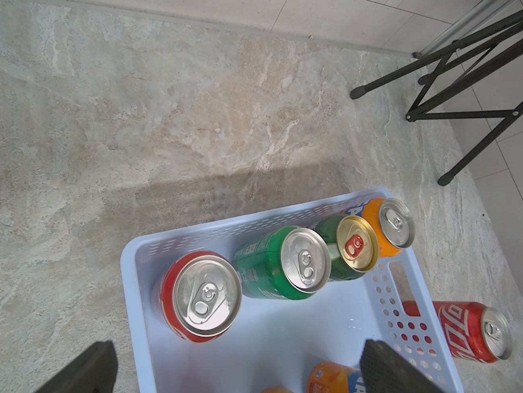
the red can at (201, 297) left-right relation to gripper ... left
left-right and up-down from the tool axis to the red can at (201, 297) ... 2.8 centimetres to the left, then 5.8 centimetres down
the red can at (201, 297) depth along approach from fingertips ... 7.9 centimetres
